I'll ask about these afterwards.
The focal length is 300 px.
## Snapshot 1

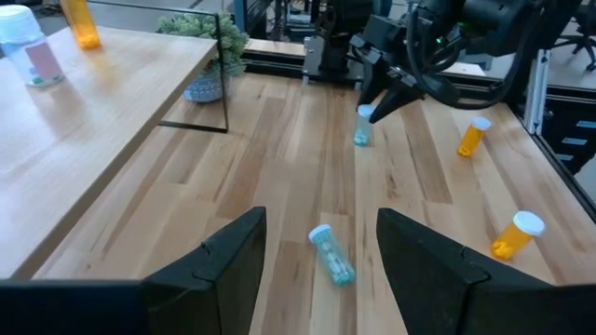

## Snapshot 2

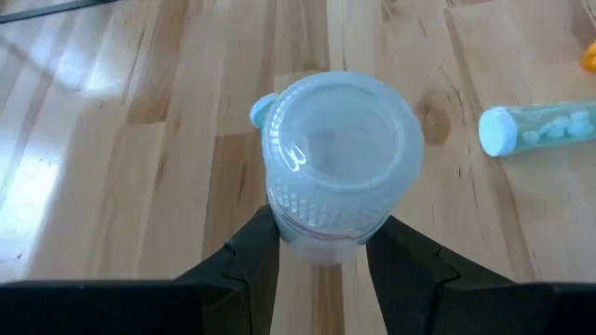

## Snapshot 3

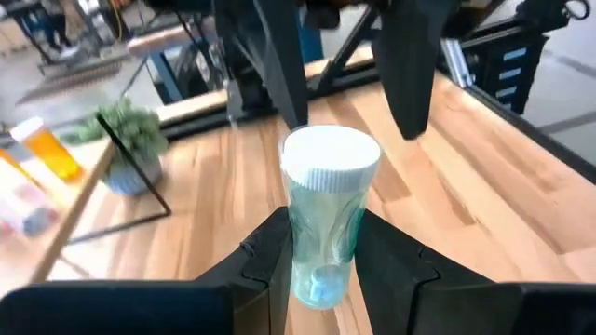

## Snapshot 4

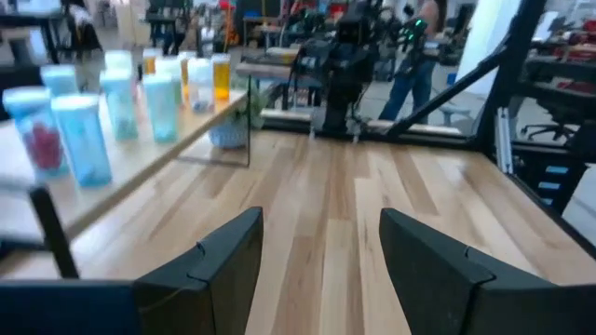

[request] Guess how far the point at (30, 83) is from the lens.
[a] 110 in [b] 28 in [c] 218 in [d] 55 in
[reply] [a]
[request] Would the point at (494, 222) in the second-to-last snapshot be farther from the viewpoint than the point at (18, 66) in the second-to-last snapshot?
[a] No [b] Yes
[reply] [a]
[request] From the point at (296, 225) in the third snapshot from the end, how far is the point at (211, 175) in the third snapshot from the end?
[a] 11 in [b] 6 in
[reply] [b]
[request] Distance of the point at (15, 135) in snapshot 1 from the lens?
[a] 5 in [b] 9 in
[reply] [b]
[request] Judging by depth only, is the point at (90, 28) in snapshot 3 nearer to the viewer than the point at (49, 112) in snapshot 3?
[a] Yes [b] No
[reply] [b]
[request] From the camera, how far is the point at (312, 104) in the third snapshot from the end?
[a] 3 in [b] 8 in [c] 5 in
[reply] [a]
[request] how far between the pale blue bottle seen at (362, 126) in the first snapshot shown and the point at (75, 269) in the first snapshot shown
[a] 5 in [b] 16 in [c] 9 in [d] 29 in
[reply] [b]
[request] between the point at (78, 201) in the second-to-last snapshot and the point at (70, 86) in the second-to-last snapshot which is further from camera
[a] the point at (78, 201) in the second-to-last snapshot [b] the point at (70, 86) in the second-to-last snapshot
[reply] [b]
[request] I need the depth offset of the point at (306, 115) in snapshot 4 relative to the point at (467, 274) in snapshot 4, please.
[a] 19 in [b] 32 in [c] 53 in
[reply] [b]
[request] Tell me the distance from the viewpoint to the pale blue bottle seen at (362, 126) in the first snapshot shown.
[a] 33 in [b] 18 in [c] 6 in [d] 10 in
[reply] [b]
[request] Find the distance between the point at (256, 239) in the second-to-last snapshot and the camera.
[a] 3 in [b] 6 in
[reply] [a]
